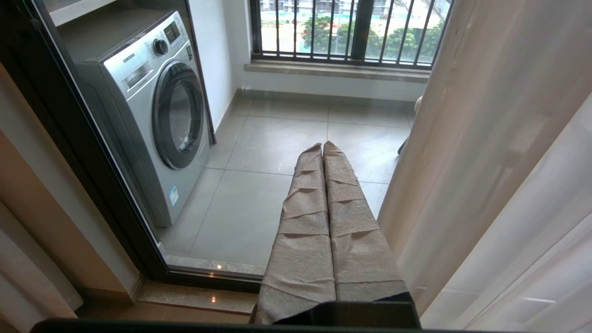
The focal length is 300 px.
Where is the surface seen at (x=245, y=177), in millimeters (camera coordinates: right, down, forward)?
(-299, 27, 1615)

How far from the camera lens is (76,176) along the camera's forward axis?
0.80 metres

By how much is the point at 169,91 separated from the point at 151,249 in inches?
23.48

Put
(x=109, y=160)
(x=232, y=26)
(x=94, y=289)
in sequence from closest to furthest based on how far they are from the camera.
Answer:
(x=109, y=160) < (x=94, y=289) < (x=232, y=26)

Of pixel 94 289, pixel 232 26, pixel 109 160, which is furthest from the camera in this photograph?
pixel 232 26

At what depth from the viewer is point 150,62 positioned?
104.5cm

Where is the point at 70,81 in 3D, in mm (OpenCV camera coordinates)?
(-505, -202, 640)

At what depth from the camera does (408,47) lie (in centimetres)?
193.5

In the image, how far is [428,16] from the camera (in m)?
1.79

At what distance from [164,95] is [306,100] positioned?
117.9cm

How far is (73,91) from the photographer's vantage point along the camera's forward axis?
648mm

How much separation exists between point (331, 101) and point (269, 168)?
2.504 feet

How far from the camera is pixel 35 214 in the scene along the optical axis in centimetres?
79.5

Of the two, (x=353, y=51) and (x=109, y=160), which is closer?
(x=109, y=160)

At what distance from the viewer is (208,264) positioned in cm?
123.9

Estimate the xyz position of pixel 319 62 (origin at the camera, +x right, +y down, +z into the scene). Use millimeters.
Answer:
(136, -768, 2067)

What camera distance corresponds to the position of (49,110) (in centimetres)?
66.9

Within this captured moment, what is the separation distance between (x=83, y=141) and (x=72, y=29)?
53.3 centimetres

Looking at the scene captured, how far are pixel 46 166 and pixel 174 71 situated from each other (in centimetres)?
61.3

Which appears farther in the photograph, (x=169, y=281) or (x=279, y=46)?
(x=279, y=46)

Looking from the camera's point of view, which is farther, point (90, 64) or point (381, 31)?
point (381, 31)

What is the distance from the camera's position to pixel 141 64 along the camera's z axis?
100.7 centimetres

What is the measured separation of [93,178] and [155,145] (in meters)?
0.32
